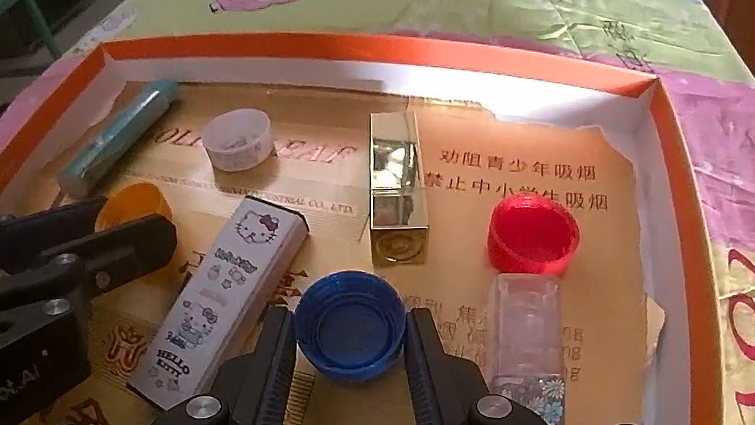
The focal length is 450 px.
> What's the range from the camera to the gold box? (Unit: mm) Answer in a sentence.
Measured from the camera, the gold box is 135 millimetres away.
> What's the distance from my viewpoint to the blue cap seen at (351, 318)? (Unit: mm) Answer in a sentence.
As far as I can tell, the blue cap seen at (351, 318) is 122 millimetres from the camera.
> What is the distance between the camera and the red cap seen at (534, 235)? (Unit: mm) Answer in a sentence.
The camera sees the red cap seen at (534, 235) at a depth of 143 millimetres.
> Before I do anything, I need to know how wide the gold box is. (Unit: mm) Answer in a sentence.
Width-wise, the gold box comes in at 17 millimetres.
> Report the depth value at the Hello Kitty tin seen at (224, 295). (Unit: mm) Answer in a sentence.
The Hello Kitty tin seen at (224, 295) lies at roughly 134 millimetres from the camera.
